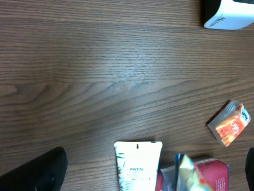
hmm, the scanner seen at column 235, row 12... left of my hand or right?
right
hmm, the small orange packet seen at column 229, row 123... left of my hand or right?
right
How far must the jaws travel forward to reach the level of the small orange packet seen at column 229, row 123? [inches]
7.1
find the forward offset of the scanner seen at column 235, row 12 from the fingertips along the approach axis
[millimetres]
219
